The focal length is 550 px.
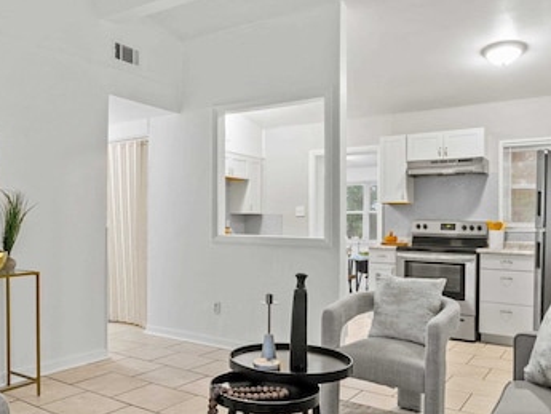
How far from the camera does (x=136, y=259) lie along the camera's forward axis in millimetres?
5812

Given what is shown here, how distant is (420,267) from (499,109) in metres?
1.99

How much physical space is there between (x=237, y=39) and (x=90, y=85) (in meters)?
1.41

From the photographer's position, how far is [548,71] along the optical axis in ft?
18.7

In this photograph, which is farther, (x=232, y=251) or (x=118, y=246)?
(x=118, y=246)

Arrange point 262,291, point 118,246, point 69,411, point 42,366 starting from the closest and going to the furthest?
point 69,411 → point 42,366 → point 262,291 → point 118,246

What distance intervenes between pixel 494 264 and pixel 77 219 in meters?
3.97

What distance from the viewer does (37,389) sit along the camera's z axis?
3.49m

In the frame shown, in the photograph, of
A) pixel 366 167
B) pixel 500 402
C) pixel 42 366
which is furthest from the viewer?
pixel 366 167

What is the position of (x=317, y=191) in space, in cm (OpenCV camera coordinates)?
(50, -20, 732)

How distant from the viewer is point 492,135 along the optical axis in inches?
257

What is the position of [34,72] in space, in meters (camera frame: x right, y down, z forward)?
(-1.77, -0.99, 3.90)

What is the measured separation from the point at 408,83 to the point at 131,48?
9.56 ft

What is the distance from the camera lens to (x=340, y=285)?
4.45 metres

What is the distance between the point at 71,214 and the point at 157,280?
1.48 metres

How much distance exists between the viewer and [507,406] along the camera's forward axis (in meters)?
2.23

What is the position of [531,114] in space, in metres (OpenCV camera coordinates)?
(2.65, -0.97, 6.39)

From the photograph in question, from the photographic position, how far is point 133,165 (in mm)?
5838

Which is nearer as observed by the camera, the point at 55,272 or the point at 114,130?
the point at 55,272

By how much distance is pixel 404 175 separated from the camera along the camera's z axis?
21.8 feet

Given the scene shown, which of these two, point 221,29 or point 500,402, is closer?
point 500,402

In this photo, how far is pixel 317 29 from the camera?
181 inches

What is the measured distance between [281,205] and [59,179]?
376 centimetres
